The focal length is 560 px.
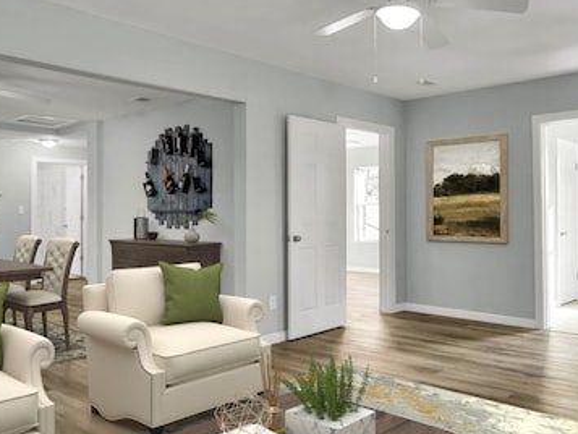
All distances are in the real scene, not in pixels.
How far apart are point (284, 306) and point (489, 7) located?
3.29 m

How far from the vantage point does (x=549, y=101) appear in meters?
5.19

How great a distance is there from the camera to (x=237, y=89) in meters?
4.81

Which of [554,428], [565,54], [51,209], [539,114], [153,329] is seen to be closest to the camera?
[554,428]

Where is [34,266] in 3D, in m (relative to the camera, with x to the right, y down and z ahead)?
(-2.11, 0.42, 5.10)

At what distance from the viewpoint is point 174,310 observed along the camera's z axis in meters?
3.56

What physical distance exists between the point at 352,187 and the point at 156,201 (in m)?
5.07

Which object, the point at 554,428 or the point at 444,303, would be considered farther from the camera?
the point at 444,303

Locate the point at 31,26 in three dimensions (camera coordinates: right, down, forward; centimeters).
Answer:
(-152, -115, 363)

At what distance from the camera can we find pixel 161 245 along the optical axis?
5.86 m

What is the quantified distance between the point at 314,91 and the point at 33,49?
2.57 m

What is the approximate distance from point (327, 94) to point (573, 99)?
2372mm

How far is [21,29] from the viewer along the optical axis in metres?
3.59

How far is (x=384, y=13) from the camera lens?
2910mm

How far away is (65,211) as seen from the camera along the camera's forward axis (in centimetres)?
1037

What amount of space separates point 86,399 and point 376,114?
3990 mm

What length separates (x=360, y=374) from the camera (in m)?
3.99

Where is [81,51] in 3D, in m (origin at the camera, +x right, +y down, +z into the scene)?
(-1.32, -1.08, 3.87)

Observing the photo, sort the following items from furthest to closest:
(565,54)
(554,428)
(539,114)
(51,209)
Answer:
1. (51,209)
2. (539,114)
3. (565,54)
4. (554,428)

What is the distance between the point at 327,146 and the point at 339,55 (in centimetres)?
102

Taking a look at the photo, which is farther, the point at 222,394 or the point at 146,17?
the point at 146,17

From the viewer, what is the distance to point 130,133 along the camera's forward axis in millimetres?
7517
